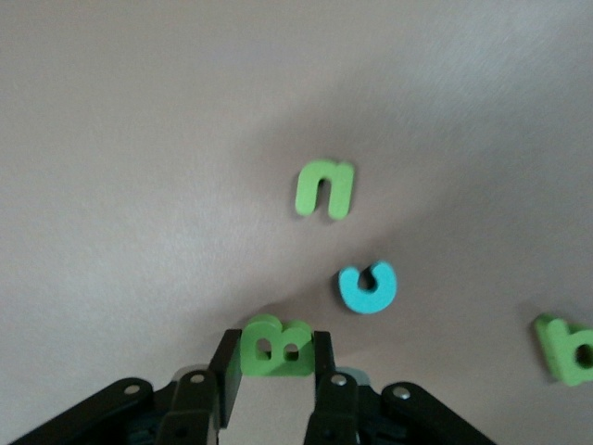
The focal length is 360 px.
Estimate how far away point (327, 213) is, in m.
0.164
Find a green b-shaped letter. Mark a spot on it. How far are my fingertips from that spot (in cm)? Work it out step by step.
Where the fingertips would meet: at (276, 362), depth ≈ 16.4 cm
Green b-shaped letter: at (567, 343), depth ≈ 16.0 cm
Ahead = object depth − fingertip depth = 16.0 − 16.4 = -0.4 cm
Right of the fingertips ≈ 13.1 cm
Down from the fingertips ≈ -1.0 cm
Distance = √(ahead² + right² + down²) = √((-0.4)² + 13.1² + (-1.0)²) = 13.1 cm
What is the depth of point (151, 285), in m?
0.169
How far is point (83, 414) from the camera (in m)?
0.102
